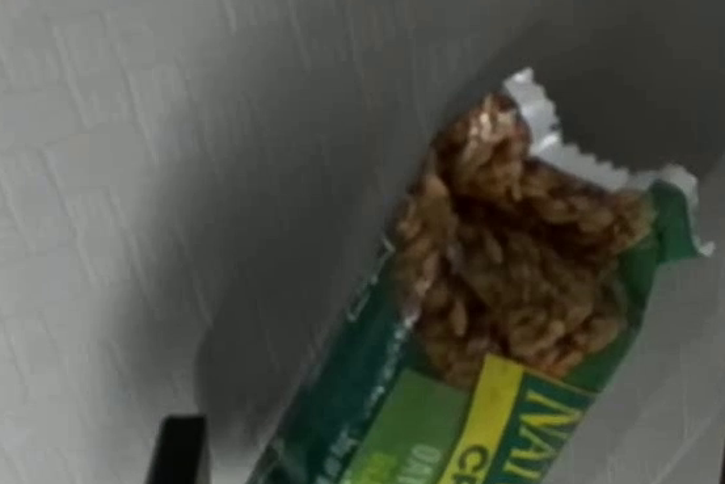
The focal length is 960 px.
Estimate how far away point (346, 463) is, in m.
0.148
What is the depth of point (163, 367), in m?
0.163
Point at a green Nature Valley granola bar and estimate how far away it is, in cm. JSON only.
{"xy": [496, 310], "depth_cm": 13.9}
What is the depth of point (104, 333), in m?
0.158
